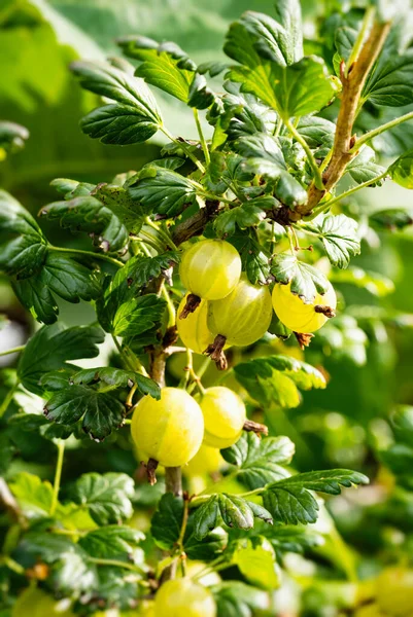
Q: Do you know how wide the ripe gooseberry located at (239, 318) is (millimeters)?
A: Probably around 16 millimeters.
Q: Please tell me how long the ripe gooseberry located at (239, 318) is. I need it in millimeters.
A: My estimate is 24 millimeters.
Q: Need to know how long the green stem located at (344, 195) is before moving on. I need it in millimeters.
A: Around 26 millimeters long.
